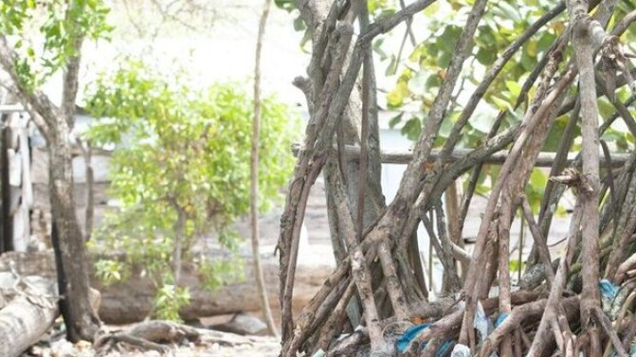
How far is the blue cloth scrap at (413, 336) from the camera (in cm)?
480.5
